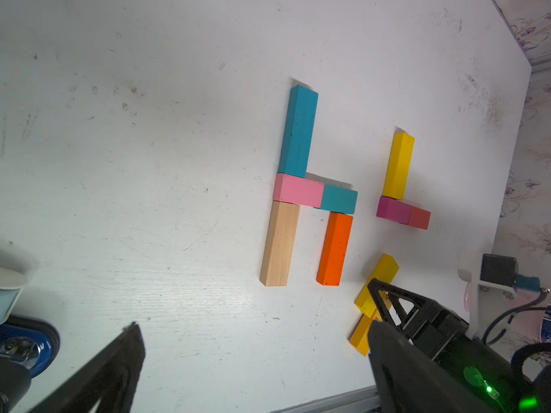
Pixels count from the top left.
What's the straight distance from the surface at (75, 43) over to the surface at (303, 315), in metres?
around 0.340 m

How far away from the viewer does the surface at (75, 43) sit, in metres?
around 0.158 m

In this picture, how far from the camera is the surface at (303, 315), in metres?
around 0.308 m

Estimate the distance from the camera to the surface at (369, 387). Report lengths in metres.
around 0.406 m

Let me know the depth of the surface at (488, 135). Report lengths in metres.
around 0.523 m

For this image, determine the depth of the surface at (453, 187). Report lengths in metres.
around 0.470 m

